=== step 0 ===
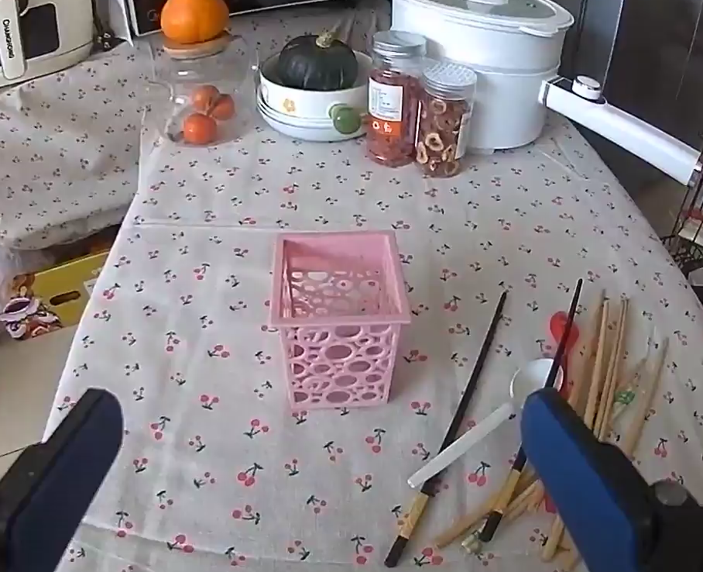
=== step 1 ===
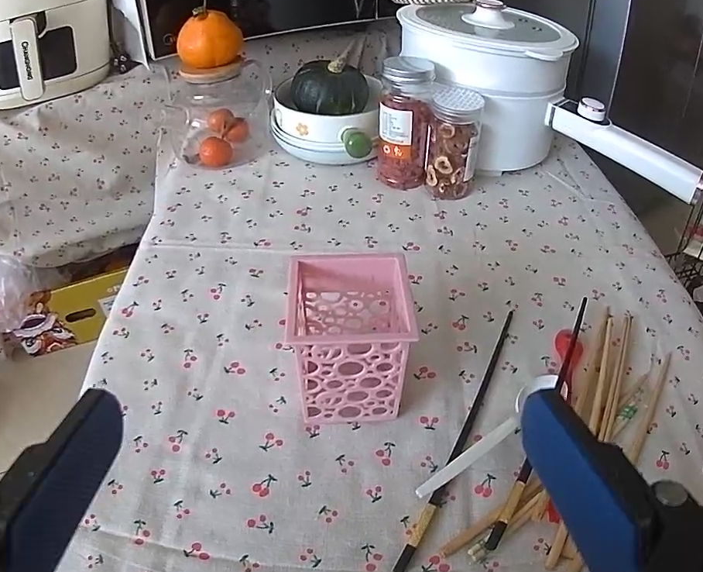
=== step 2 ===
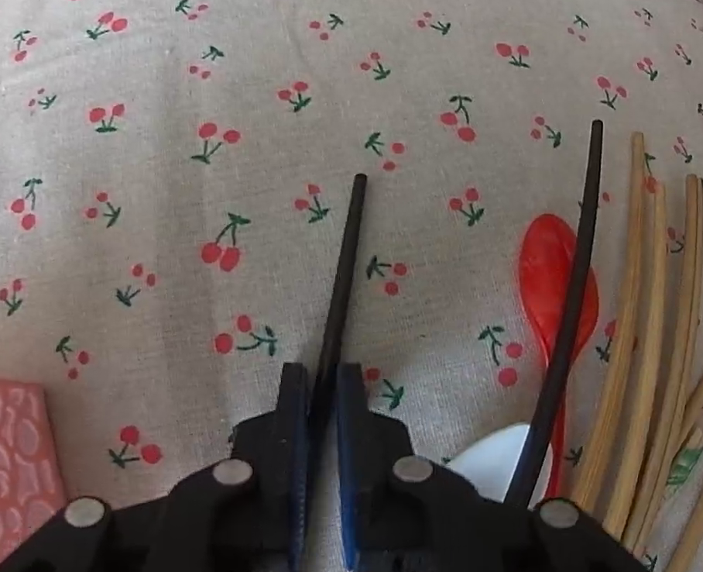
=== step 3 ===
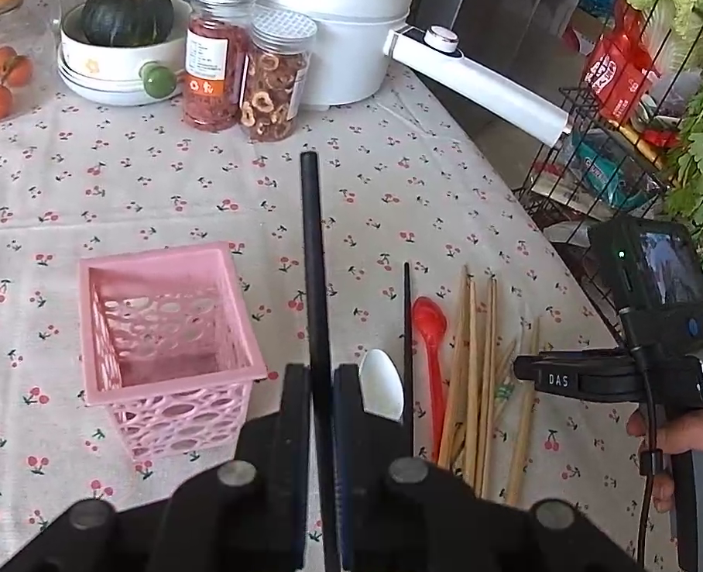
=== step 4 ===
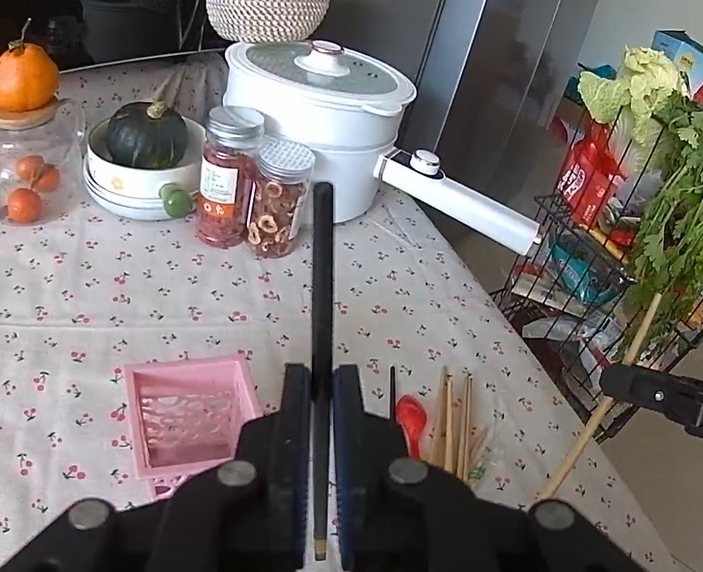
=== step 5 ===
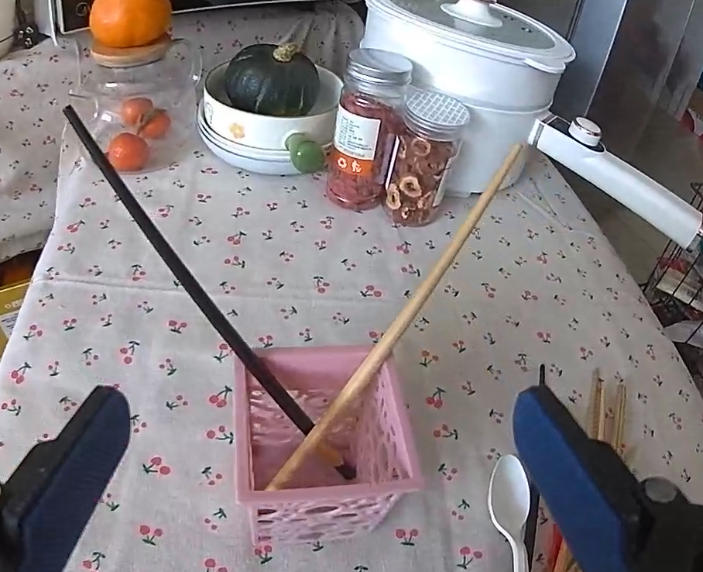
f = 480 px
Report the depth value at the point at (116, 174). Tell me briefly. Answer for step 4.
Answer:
Roughly 450 millimeters.
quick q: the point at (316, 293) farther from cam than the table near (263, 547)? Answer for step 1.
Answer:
yes
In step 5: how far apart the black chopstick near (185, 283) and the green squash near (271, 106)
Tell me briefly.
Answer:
Roughly 307 millimeters.
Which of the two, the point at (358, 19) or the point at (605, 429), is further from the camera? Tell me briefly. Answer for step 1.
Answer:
I'd go with the point at (358, 19).
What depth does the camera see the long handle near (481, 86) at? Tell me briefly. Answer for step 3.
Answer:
Somewhere near 437 millimeters.
